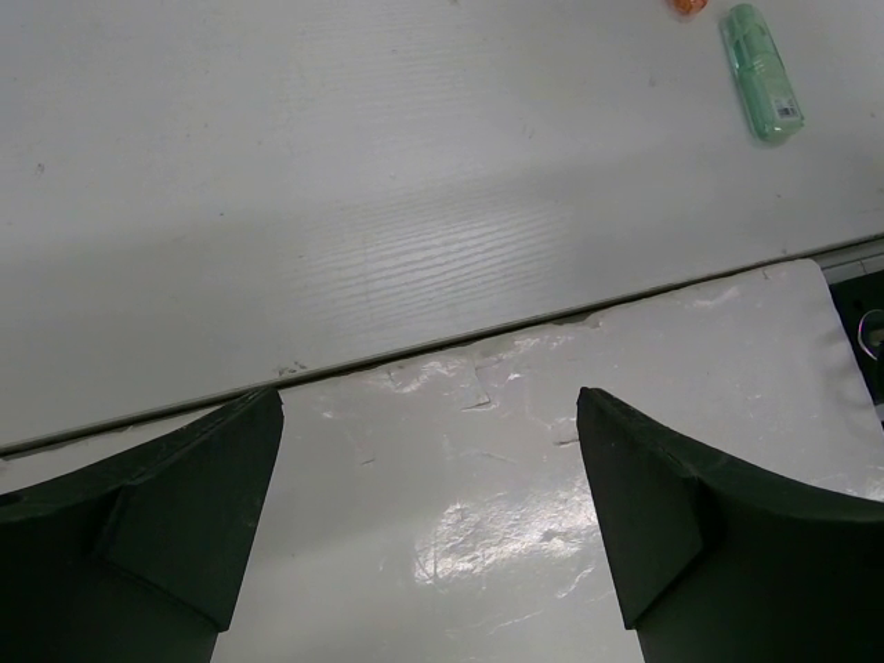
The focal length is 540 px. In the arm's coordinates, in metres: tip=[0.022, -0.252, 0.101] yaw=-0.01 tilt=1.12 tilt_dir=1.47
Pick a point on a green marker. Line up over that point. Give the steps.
Green marker: pixel (760, 72)
Where the gripper would land: (391, 422)
Offset right in the image ≈ 0.206 m
Offset up in the image ≈ 0.201 m
Image right, in the arm's axes = (cos(yaw), sin(yaw)) = (cos(-0.01), sin(-0.01)) = (1.000, -0.010)
Image up, in the arm's axes = (-sin(yaw), cos(yaw)) = (0.010, 1.000)
Move = offset right · image right + offset up · image up = 0.206 · (1.000, -0.010) + 0.201 · (0.010, 1.000) = (0.208, 0.199) m
New position = tip + move = (0.022, -0.252) + (0.208, 0.199) = (0.230, -0.053) m
Length of the move = √(0.208² + 0.199²) = 0.288 m
Lined up before the move (within 0.02 m)? 0.288 ≥ 0.02, so no
